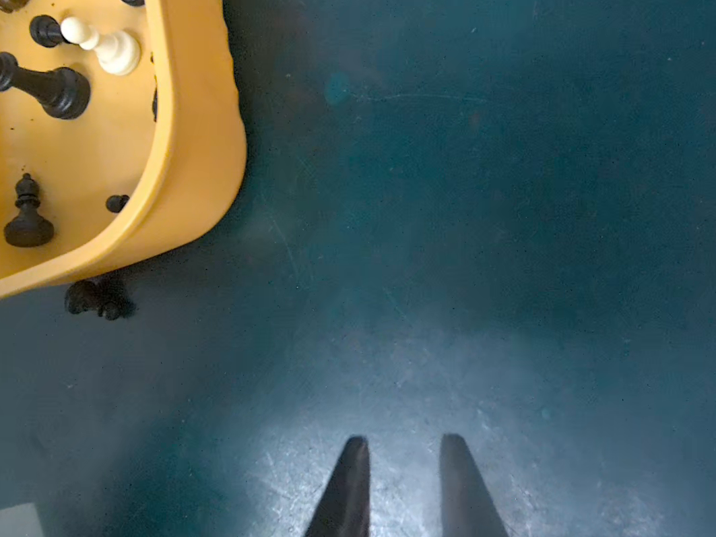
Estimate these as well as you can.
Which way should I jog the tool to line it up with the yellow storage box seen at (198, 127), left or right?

left

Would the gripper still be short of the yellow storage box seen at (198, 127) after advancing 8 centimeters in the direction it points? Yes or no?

Yes

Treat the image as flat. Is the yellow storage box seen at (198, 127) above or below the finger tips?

Above

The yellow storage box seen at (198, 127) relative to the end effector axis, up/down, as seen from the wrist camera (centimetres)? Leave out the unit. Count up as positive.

+3.9

